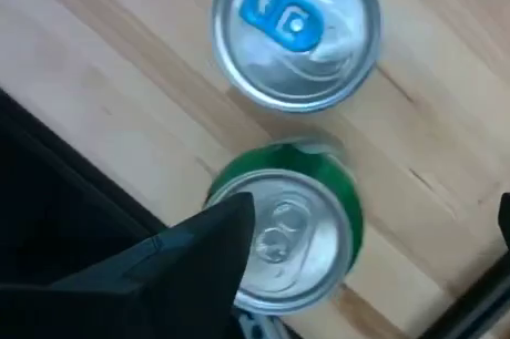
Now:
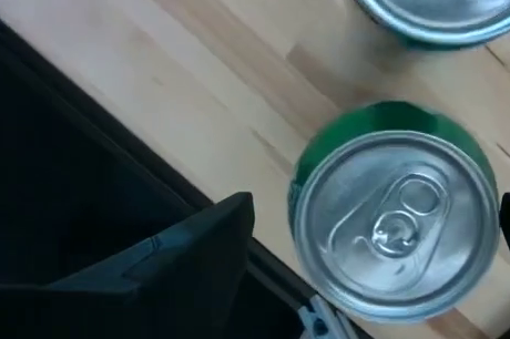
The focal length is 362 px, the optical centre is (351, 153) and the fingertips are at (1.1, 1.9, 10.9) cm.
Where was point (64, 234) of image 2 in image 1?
[19, 254]
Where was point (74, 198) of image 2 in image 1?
[31, 221]
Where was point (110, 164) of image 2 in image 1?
[67, 190]
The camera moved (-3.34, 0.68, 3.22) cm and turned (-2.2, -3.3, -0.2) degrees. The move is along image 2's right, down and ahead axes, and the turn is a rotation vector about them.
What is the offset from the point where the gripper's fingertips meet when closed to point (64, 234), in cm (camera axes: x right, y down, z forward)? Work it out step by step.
In image 1: (19, 254)
Lens distortion: small
Corrected for the turn = (19, 254) rotated by (2.2, 3.3, 0.2) degrees = (58, 234)
Parallax in x = 58 − 64 = -6 px, too small to triangulate
Depth ≈ 24.7 cm
Right of the camera ≈ -19.9 cm
Down from the camera ≈ 5.6 cm
From the fingertips = (right, down, depth) − fingertips = (-19.9, 5.6, 24.7) − (1.1, 1.9, 10.9) = (-21.0, 3.7, 13.8) cm
Would closing now pinch that exact spot? no
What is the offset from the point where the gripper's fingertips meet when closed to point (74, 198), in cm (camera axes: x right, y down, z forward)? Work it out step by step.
In image 1: (31, 221)
Lens distortion: small
Corrected for the turn = (31, 221) rotated by (2.2, 3.3, 0.2) degrees = (68, 203)
Parallax in x = 68 − 74 = -6 px, too small to triangulate
Depth ≈ 24.1 cm
Right of the camera ≈ -18.7 cm
Down from the camera ≈ 3.0 cm
From the fingertips = (right, down, depth) − fingertips = (-18.7, 3.0, 24.1) − (1.1, 1.9, 10.9) = (-19.8, 1.1, 13.2) cm
Would closing now pinch that exact spot? no
